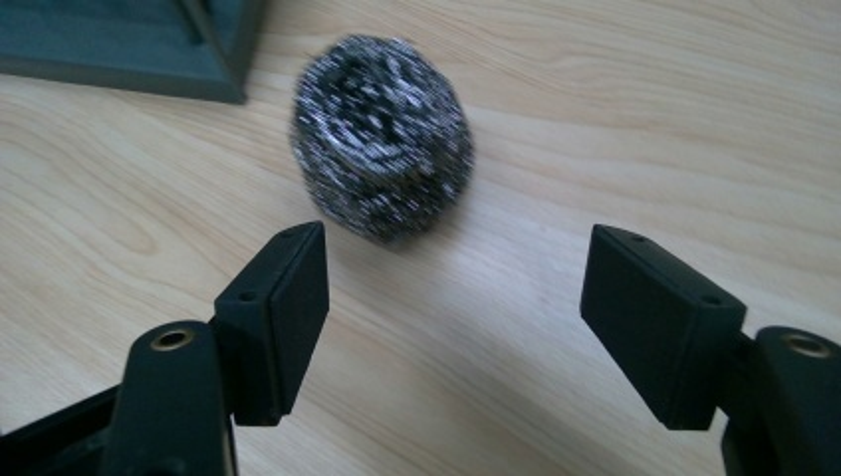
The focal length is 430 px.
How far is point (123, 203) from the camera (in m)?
0.169
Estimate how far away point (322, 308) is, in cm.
9.1
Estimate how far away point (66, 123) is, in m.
0.186
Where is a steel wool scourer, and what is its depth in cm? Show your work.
Position in the image: (383, 149)
Opposite edges: (307, 68), (447, 208)
Apparent size = √((447 − 307)² + (208 − 68)²) = 198 px
Real size ≈ 6.2 cm
Distance from the camera = focal length × real size ÷ apparent size = 430 × 6.2 ÷ 198 = 13.5 cm
